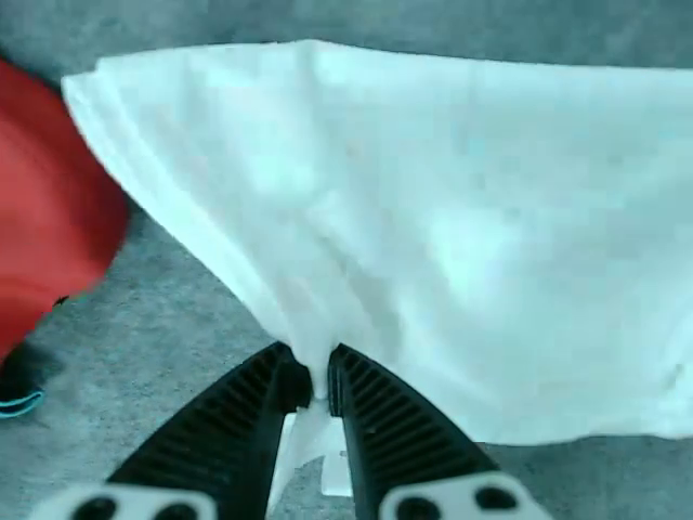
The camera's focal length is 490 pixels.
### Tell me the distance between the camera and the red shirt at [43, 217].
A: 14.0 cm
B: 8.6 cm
A

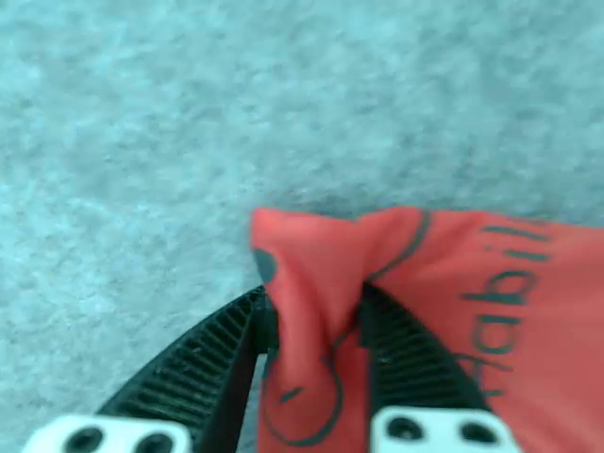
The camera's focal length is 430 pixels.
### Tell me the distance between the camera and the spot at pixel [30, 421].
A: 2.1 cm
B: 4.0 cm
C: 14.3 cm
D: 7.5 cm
C

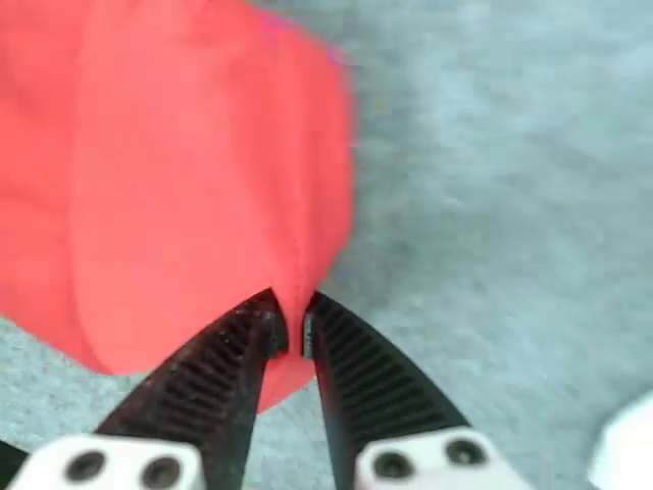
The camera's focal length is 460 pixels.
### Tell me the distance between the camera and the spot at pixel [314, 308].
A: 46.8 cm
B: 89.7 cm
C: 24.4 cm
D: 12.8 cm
D

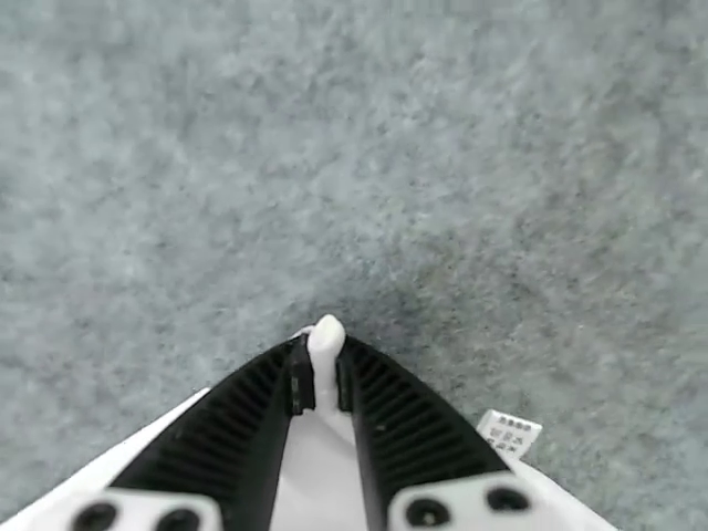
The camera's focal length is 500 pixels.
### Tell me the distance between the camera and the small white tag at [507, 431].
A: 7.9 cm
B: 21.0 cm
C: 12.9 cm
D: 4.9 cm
C

